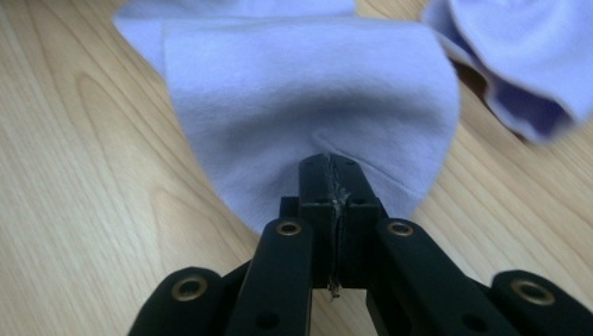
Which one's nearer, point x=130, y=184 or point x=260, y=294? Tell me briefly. Of point x=130, y=184 and point x=260, y=294, the shallower in depth is point x=260, y=294.
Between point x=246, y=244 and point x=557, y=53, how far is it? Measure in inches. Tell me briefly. The vector from point x=557, y=53 to point x=246, y=244 has a length of 5.4 inches.
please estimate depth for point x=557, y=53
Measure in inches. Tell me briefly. The distance between the lens and point x=557, y=53 is 4.6 inches.
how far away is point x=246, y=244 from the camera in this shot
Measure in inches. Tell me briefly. The estimated depth of point x=246, y=244 from the camera is 4.1 inches.
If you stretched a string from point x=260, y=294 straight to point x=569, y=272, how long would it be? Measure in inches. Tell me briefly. The actual distance between point x=260, y=294 and point x=569, y=272 is close to 4.9 inches.
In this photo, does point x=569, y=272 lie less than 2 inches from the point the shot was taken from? nope
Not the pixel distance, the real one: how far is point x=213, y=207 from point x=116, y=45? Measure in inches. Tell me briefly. The 3D distance between point x=213, y=207 and point x=116, y=45 comes to 3.3 inches.
